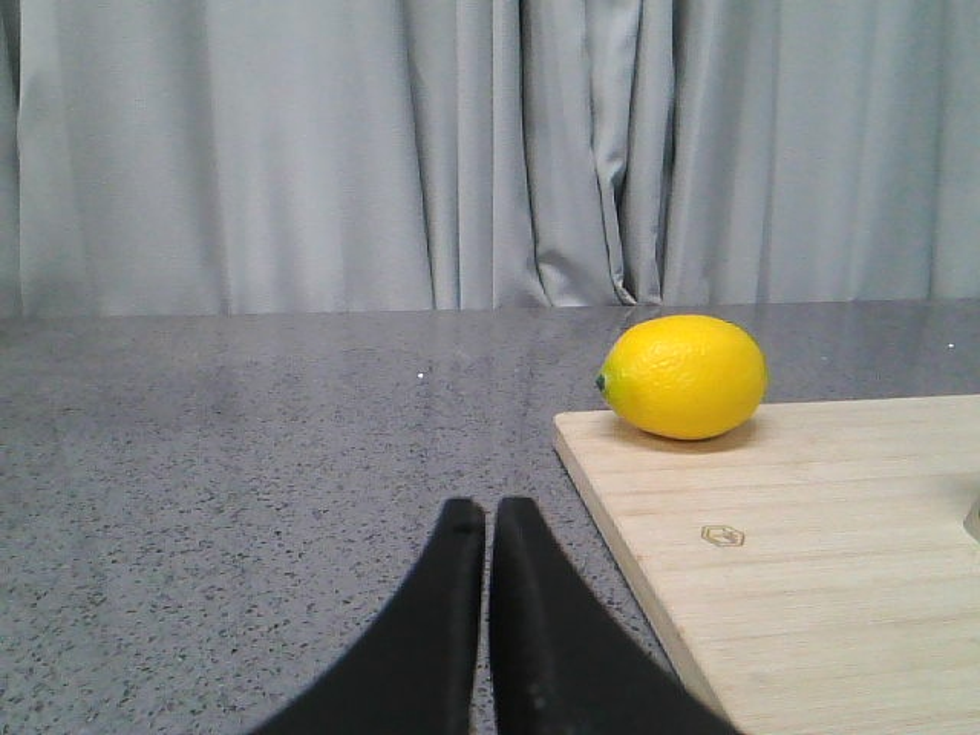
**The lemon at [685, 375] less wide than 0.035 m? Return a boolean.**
false

